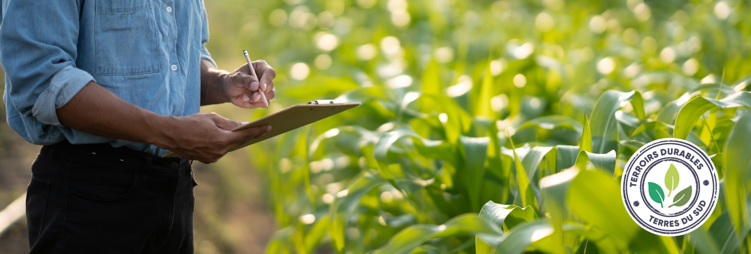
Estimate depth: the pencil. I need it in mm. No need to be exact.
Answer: I'd estimate 1164 millimetres.
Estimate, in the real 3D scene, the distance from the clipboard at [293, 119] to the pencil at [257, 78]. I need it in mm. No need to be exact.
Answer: It's about 174 millimetres.
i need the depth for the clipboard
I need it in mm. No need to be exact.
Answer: That's 1033 millimetres.
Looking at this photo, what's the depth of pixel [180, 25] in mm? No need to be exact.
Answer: I'd estimate 1113 millimetres.
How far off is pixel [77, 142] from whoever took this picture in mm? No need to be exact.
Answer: That's 986 millimetres.
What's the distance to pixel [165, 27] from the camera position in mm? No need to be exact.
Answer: It's 1057 millimetres away.
